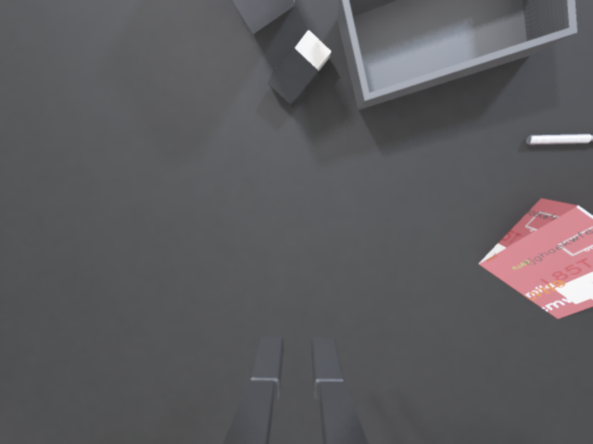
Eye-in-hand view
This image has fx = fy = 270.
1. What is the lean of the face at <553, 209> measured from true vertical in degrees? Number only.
0
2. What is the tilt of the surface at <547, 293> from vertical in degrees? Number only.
64
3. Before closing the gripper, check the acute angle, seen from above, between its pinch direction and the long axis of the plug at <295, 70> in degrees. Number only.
49
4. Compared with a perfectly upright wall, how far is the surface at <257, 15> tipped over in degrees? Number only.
0
